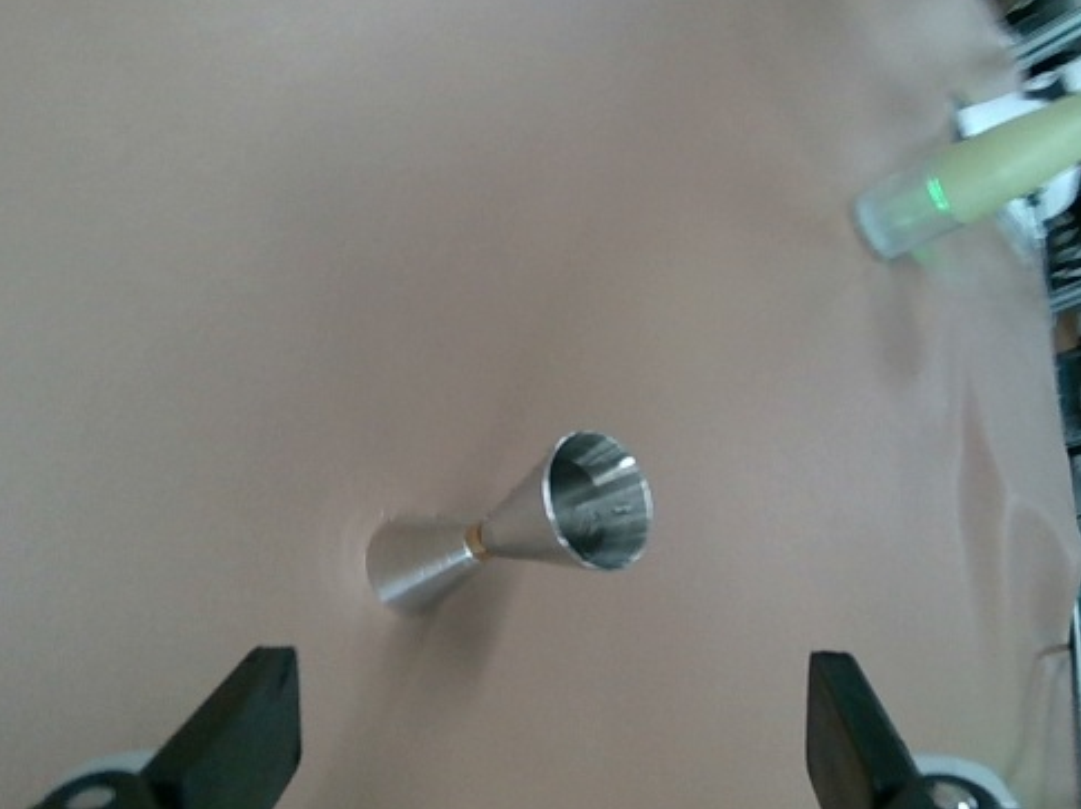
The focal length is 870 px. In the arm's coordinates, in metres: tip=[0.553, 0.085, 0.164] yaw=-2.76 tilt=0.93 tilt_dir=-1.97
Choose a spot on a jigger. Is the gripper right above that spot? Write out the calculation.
Jigger: pixel (582, 509)
Where the gripper would land: (202, 737)
Error right in the image ≈ 0.081 m
Error up in the image ≈ 0.071 m
Image right, in the arm's axes = (cos(yaw), sin(yaw)) = (cos(-2.76), sin(-2.76)) = (-0.928, -0.372)
Image up, in the arm's axes = (-sin(yaw), cos(yaw)) = (0.372, -0.928)
Move = error right × image right + error up × image up = 0.081 × (-0.928, -0.372) + 0.071 × (0.372, -0.928) = (-0.049, -0.096) m
Target = tip + move = (0.553, 0.085) + (-0.049, -0.096) = (0.504, -0.011) m
Length of the move = √((-0.049)² + (-0.096)²) = 0.108 m
Lined up (within 0.02 m)? 0.108 ≥ 0.02, so no
